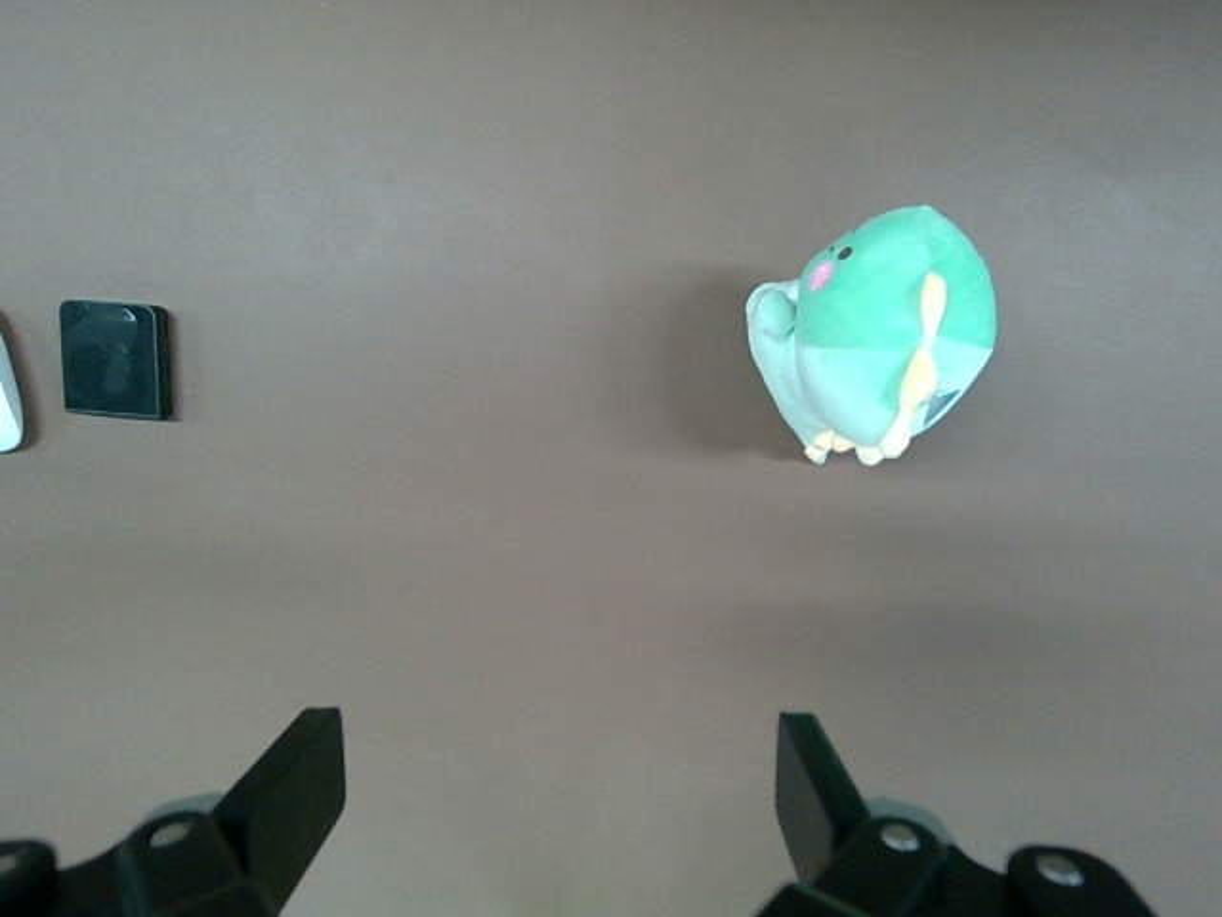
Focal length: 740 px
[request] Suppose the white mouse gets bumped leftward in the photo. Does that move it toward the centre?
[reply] no
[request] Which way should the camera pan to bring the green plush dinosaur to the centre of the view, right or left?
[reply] right
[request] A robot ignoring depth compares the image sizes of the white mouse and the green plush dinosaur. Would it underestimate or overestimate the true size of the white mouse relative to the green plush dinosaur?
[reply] underestimate
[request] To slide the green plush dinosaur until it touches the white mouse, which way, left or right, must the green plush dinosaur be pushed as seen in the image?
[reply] left
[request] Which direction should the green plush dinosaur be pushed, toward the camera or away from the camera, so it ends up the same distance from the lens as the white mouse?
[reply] away from the camera
